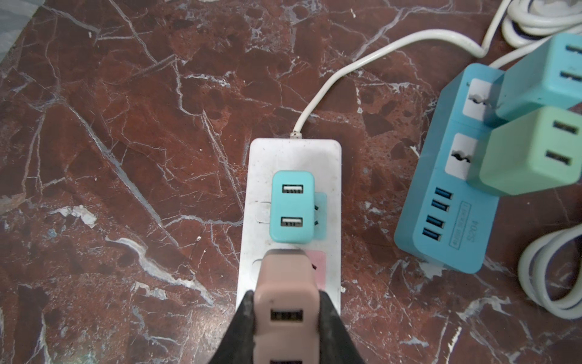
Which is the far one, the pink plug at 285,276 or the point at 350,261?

The point at 350,261.

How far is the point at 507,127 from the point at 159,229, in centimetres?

Approximately 29.1 centimetres.

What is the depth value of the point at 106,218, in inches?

Approximately 8.3 inches.

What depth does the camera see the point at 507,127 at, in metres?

Approximately 0.137 metres.

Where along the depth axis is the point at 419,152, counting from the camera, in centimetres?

Approximately 19.6 centimetres.

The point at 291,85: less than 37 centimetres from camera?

Yep.

